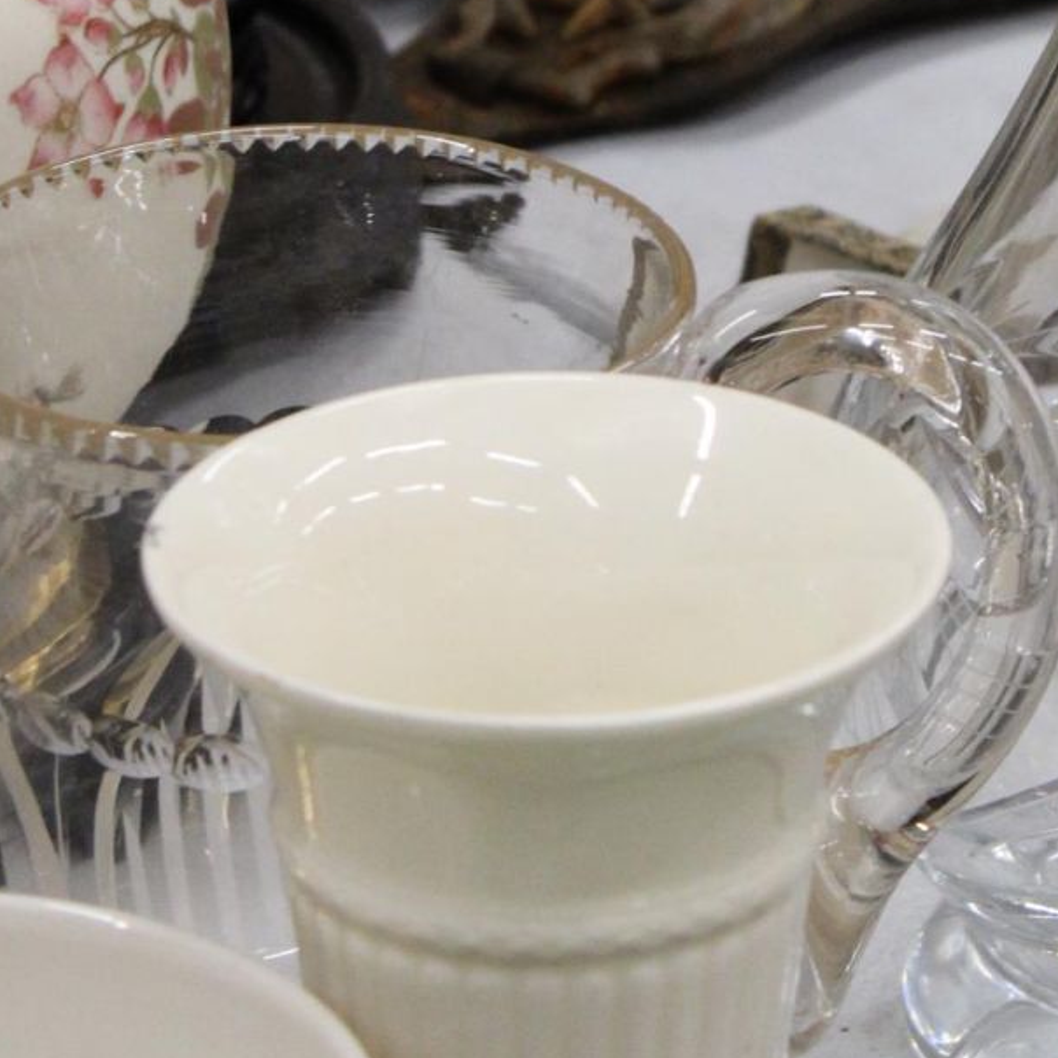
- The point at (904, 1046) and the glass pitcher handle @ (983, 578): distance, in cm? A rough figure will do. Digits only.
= 13
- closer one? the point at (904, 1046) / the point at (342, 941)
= point at (342, 941)
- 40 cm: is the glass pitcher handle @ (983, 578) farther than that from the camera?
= Yep
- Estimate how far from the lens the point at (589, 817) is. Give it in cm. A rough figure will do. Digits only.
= 71
